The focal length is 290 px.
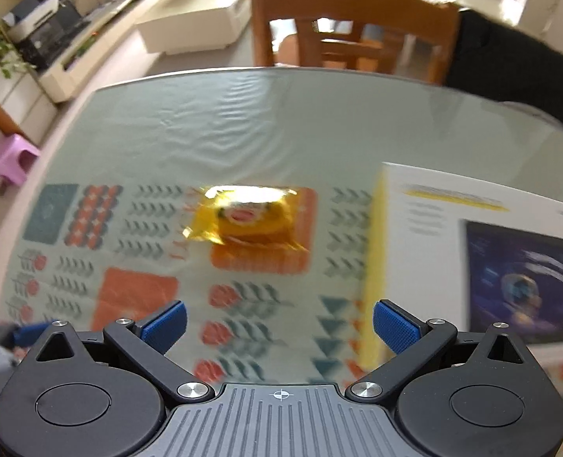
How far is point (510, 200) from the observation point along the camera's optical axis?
0.222 m

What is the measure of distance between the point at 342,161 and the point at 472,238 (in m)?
0.177

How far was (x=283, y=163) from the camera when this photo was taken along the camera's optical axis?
34.0 centimetres

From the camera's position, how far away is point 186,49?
1.690 m

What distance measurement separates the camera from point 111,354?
0.248 feet

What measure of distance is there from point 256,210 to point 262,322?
0.348 feet

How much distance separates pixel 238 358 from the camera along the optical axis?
25.3 cm

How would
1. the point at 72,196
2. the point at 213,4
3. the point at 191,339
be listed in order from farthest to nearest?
the point at 213,4 > the point at 72,196 > the point at 191,339

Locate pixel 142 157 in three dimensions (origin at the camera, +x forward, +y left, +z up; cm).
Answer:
(36.6, 19.1, 10.0)

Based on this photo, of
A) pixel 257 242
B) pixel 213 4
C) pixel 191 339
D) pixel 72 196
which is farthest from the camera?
pixel 213 4

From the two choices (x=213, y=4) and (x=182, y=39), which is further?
(x=182, y=39)

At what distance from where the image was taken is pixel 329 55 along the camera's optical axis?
1.799ft

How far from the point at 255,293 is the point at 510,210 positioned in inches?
10.42

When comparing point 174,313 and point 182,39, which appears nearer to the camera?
point 174,313

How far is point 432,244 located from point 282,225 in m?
0.137

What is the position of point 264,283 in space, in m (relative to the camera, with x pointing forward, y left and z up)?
(0.282, 0.017, -0.053)

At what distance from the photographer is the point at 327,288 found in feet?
0.904

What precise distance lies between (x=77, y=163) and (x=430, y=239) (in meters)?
0.488

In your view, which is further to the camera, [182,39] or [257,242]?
[182,39]

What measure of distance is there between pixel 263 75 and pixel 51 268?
1.386 feet

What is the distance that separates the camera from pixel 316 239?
298mm

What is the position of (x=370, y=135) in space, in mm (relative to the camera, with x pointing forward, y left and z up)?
(351, -113, 120)

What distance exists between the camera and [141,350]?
6.9 cm
